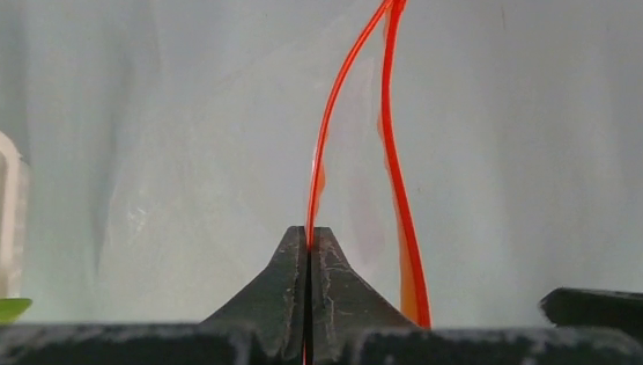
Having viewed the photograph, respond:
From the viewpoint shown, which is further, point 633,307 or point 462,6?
point 462,6

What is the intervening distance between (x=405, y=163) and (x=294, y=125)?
0.353 feet

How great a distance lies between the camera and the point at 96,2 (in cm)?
36.1

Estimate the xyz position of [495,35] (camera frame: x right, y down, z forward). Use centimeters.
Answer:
(17.0, -14.3, 48.5)

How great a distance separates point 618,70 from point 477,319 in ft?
1.035

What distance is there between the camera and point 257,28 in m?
0.403

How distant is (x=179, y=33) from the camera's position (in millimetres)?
381

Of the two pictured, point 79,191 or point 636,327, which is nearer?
point 636,327

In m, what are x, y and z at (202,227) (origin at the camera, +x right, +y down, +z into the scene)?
(-0.091, 0.035, 0.383)

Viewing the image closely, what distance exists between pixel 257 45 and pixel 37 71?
16.2 cm

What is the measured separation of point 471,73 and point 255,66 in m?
0.209

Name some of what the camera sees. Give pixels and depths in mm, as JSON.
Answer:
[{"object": "zipper", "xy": [325, 122], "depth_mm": 420}]

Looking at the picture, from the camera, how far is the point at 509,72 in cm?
48.9

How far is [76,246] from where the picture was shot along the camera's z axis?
352 millimetres

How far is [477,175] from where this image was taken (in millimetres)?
472

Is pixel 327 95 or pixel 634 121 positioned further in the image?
pixel 634 121

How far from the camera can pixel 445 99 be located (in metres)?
0.463

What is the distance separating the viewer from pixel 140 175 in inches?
14.49
